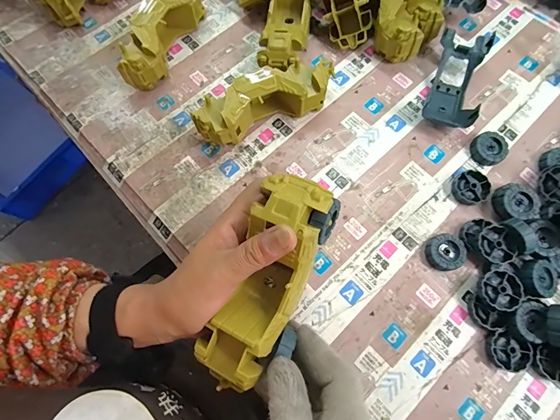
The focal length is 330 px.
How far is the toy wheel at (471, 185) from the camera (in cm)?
37.2
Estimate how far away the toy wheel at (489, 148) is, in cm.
38.7
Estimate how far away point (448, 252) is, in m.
0.348
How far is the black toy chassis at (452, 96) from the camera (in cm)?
40.6
